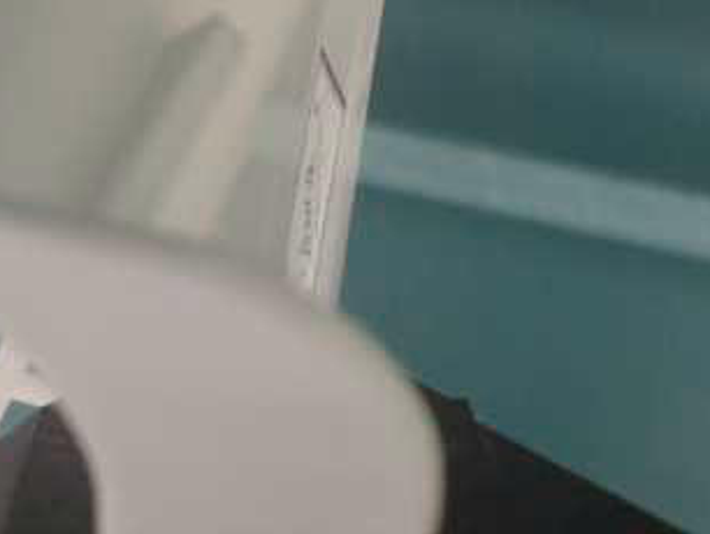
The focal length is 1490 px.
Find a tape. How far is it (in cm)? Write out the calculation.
Pixel: (664, 221)
Edge pixels: (649, 249), (663, 186)
Size in pixels = sqrt((663 - 649)^2 + (249 - 186)^2) = 65 px
Real size: about 1.3 cm
Distance from the camera = focal length * real size / size in pixels = 1490 * 1.3 / 65 = 29.8 cm
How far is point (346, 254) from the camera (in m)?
0.312
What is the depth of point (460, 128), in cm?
29.0
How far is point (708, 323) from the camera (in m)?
0.296
